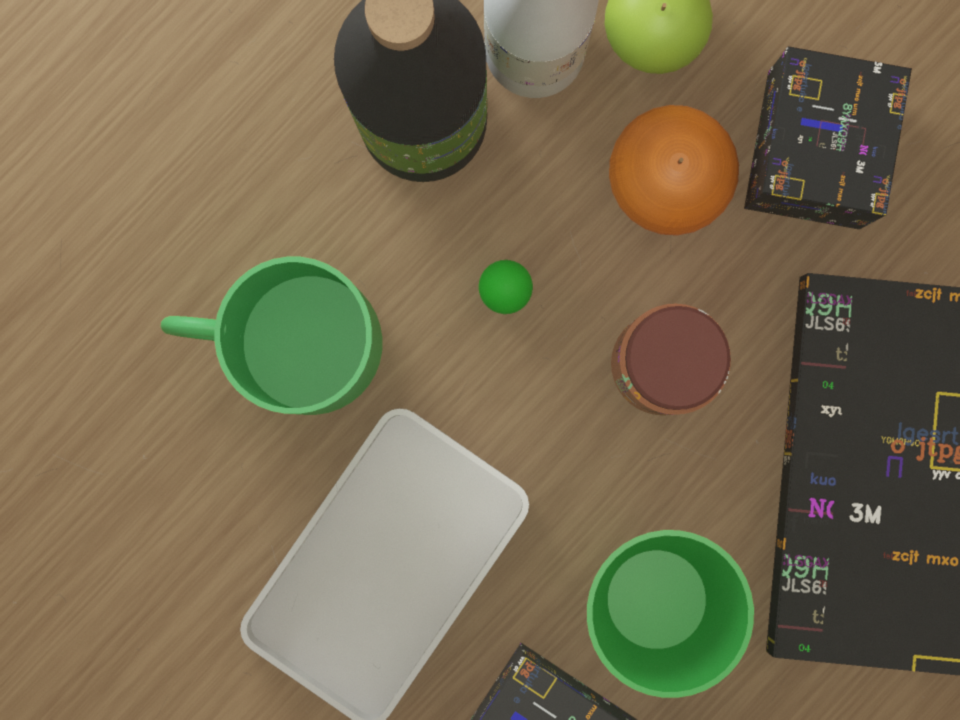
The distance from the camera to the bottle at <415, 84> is 921 mm.
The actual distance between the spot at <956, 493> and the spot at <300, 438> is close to 381 mm.
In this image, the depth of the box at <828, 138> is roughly 1067 mm.
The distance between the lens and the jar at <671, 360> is 1040 mm.
